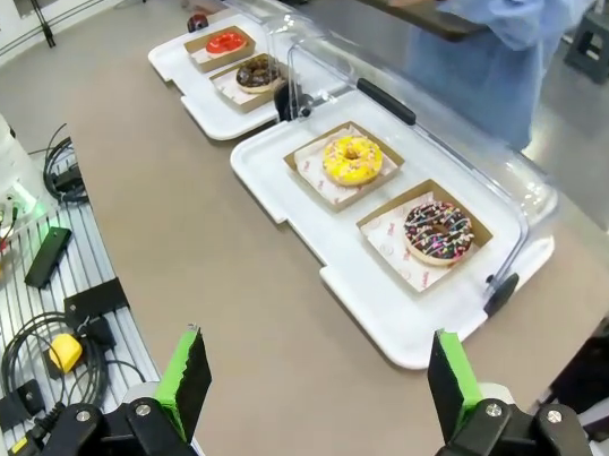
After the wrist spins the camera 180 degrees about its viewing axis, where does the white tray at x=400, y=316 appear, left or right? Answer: left
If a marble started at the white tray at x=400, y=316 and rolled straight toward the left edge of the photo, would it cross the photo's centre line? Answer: yes
